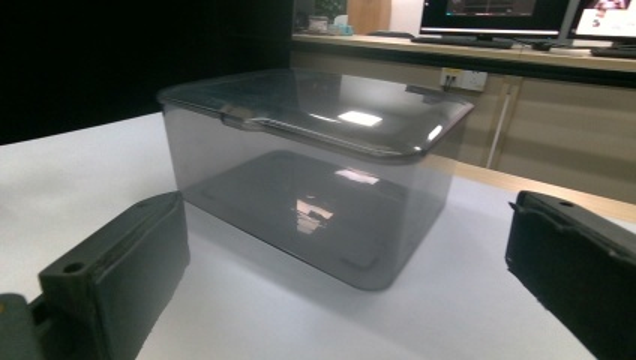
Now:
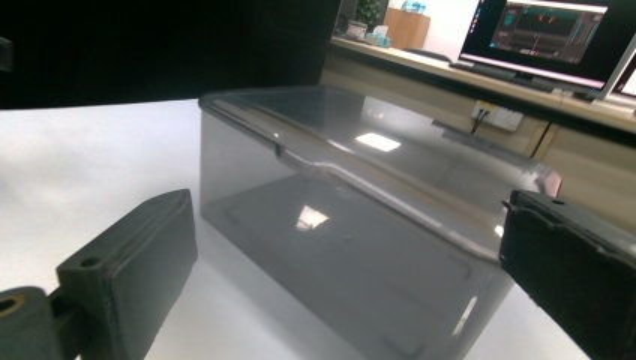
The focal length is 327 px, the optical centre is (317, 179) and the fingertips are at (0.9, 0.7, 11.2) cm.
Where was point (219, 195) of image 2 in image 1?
[196, 179]
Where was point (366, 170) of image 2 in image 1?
[299, 119]
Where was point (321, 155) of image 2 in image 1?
[260, 114]
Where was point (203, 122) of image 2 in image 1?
[164, 115]
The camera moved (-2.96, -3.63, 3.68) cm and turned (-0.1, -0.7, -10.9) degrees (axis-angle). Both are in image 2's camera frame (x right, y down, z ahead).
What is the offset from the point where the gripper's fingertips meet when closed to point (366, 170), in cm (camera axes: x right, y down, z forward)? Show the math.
In image 1: (299, 119)
Lens distortion: small
Corrected for the turn = (299, 119) rotated by (0.1, 0.7, 10.9) degrees = (315, 116)
Disparity in y = 116 - 170 = -54 px
Pixels from centre = 116 - 179 = -63 px
Depth = (focal length × move down - pixels from centre × move ahead) / disparity = (327 × (-3.63) - (-63) × 3.68) / (-54) = (-1187.01 - (-231.84)) / (-54) = -955.17 / (-54) = 17.7 cm
Right of the camera = (x - centre x) × depth / focal length = (366 - 317) × 17.7 / 327 = 2.7 cm
Down from the camera = (y - centre y) × depth / focal length = (170 - 179) × 17.7 / 327 = -0.5 cm
From the fingertips = (right, down, depth) - fingertips = (2.7, -0.5, 17.7) - (0.9, 0.7, 11.2) = (1.8, -1.2, 6.5) cm
Would closing now pinch that exact spot? no
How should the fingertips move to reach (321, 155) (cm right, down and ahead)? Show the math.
In image 1: (260, 114)
Lens distortion: small
Corrected for the turn = (260, 114) rotated by (0.1, 0.7, 10.9) degrees = (277, 104)
Disparity in y = 104 - 155 = -51 px
Pixels from centre = 104 - 179 = -75 px
Depth = (focal length × move down - pixels from centre × move ahead) / disparity = (327 × (-3.63) - (-75) × 3.68) / (-51) = (-1187.01 - (-276)) / (-51) = -911.01 / (-51) = 17.9 cm
Right of the camera = (x - centre x) × depth / focal length = (321 - 317) × 17.9 / 327 = 0.2 cm
Down from the camera = (y - centre y) × depth / focal length = (155 - 179) × 17.9 / 327 = -1.3 cm
From the fingertips = (right, down, depth) - fingertips = (0.2, -1.3, 17.9) - (0.9, 0.7, 11.2) = (-0.7, -2.0, 6.7) cm
Would closing now pinch that exact spot? no
